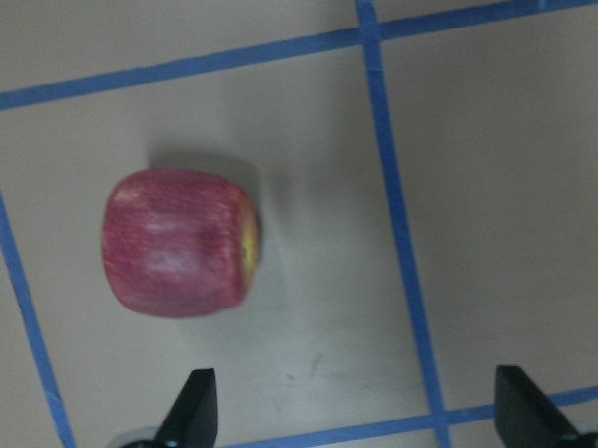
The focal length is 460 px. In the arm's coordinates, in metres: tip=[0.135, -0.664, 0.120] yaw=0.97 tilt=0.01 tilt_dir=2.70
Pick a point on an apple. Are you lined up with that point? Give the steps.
Apple: at (180, 227)
Spot straight below the gripper: (339, 286)
Error right in the picture ≈ -0.079 m
Error up in the picture ≈ 0.045 m
Picture right, in the arm's axes = (cos(yaw), sin(yaw)) = (cos(0.97), sin(0.97)) = (0.565, 0.825)
Picture up, in the arm's axes = (-sin(yaw), cos(yaw)) = (-0.825, 0.565)
Move = error right × picture right + error up × picture up = -0.079 × (0.565, 0.825) + 0.045 × (-0.825, 0.565) = (-0.082, -0.040) m
Target = tip + move = (0.135, -0.664) + (-0.082, -0.040) = (0.053, -0.704) m
Length of the move = √((-0.082)² + (-0.040)²) = 0.091 m
Lined up (within 0.02 m)? 0.091 ≥ 0.02, so no
